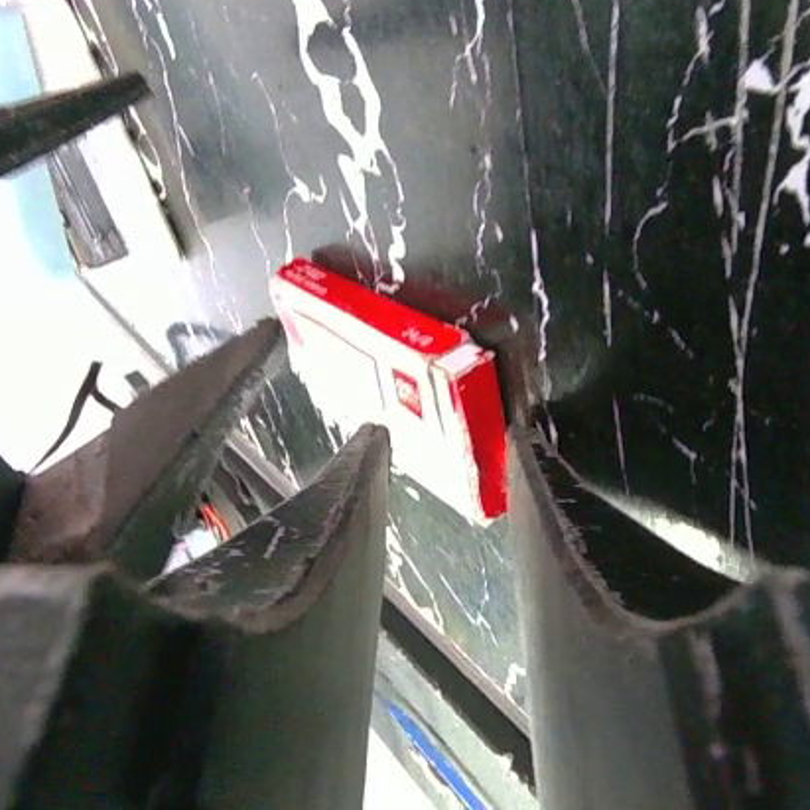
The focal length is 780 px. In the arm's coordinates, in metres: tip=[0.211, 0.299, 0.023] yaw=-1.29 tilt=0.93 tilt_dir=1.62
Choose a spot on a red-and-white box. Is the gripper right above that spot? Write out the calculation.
Red-and-white box: at (377, 361)
Going straight down, the gripper lands at: (454, 444)
Offset right in the image: about -0.026 m
Offset up in the image: about 0.005 m
Image right, in the arm's axes = (cos(yaw), sin(yaw)) = (cos(-1.29), sin(-1.29)) = (0.277, -0.961)
Image up, in the arm's axes = (-sin(yaw), cos(yaw)) = (0.961, 0.277)
Move = offset right * image right + offset up * image up = -0.026 * (0.277, -0.961) + 0.005 * (0.961, 0.277) = (-0.002, 0.026) m
New position = tip + move = (0.211, 0.299) + (-0.002, 0.026) = (0.209, 0.325) m
Distance to move = sqrt((-0.002)^2 + 0.026^2) = 0.026 m
Lined up (within 0.02 m)? 0.026 >= 0.02, so no
